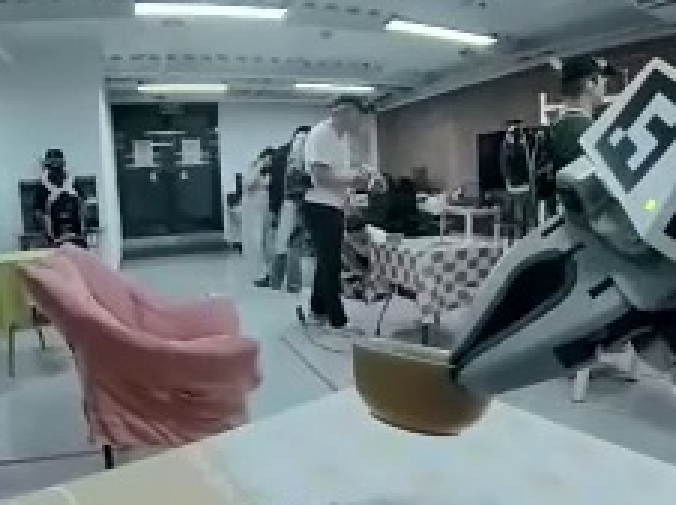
Give the depth of the bowl @ x=405, y=386 relative to the camera. Answer in meters.
Answer:
0.268 m
The bowl @ x=405, y=386, length end to end, in meters?
Answer:
0.085 m
